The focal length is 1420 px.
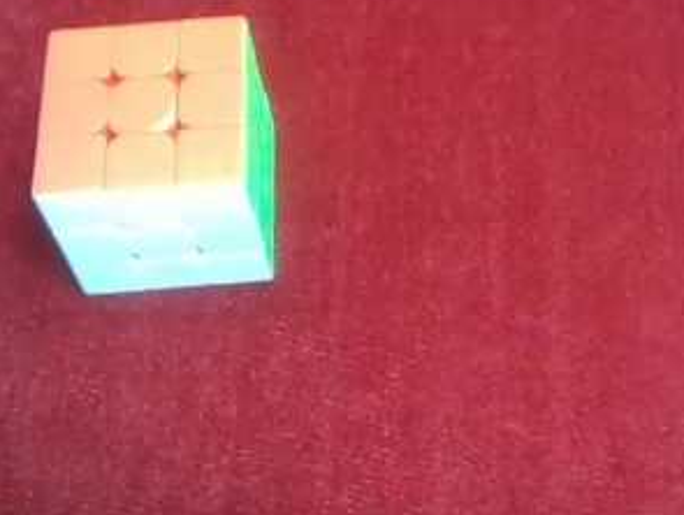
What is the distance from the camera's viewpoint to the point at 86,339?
0.407 meters

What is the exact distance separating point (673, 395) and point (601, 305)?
33 mm

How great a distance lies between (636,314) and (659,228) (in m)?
0.029

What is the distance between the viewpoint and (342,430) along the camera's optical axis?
386mm

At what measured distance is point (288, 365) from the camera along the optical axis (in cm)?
39.6

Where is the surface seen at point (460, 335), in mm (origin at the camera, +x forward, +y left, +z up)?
(396, -33, -22)

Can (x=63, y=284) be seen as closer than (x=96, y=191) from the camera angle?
No

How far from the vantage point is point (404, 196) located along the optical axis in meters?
0.420

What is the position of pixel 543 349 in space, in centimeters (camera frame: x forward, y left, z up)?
(39.1, -5.5, -2.5)

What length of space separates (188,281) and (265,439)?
5.2 cm

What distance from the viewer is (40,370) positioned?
40.4 cm

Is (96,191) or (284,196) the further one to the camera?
(284,196)

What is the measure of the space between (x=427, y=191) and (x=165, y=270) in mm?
80

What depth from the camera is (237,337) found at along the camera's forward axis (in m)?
0.402

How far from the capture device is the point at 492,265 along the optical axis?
405 millimetres

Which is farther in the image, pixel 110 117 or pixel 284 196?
pixel 284 196

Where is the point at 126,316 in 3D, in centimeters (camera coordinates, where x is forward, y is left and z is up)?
(40.9, 6.1, -1.7)

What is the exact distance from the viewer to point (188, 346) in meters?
0.402

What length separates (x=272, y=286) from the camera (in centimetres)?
40.9

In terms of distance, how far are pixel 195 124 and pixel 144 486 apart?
9.7cm

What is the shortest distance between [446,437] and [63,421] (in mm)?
104
